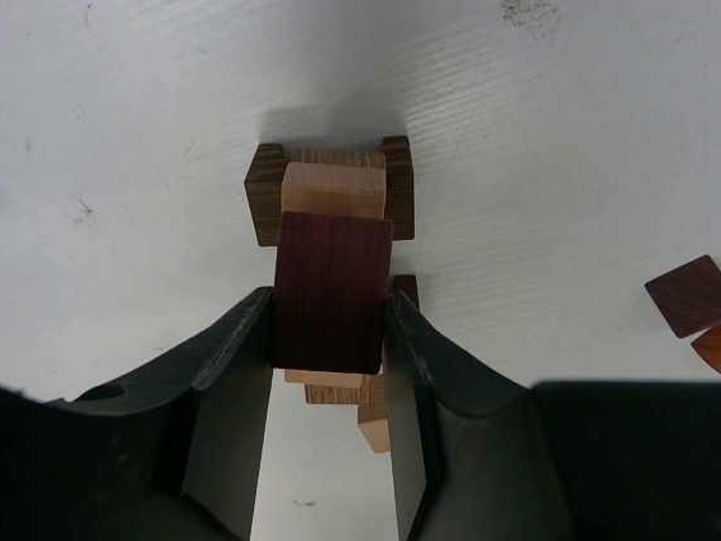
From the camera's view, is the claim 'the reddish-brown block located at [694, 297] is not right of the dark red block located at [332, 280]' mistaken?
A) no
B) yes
B
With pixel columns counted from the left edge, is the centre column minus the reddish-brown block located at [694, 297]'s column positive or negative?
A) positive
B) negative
B
